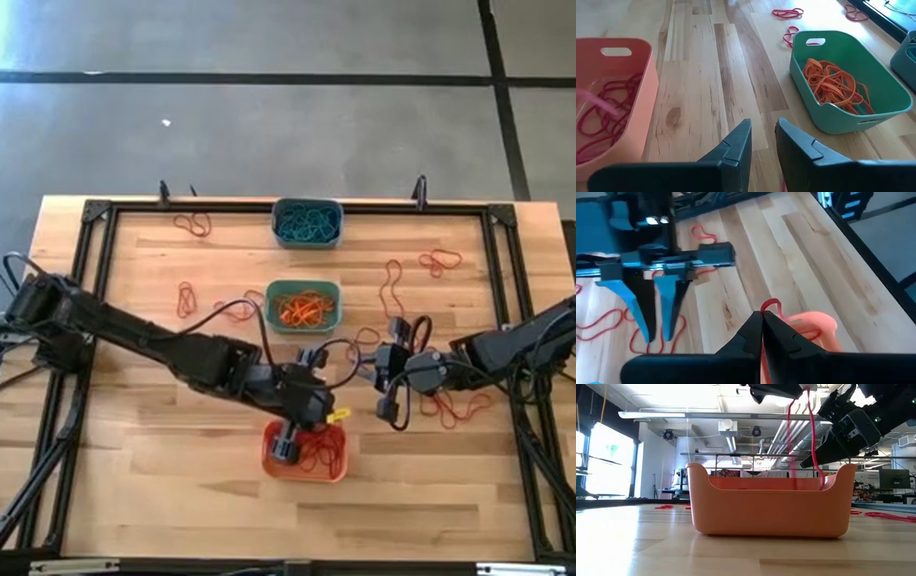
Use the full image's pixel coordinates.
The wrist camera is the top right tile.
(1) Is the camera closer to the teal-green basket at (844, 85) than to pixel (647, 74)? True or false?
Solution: false
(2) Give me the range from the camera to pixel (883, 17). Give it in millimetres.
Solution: about 420 mm
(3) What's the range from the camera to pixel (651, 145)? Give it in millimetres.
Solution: about 190 mm
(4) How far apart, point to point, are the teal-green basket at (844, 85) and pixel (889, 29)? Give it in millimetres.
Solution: about 297 mm
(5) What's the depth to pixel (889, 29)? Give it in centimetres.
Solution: about 40.4 cm
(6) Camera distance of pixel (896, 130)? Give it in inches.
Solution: about 9.3 in
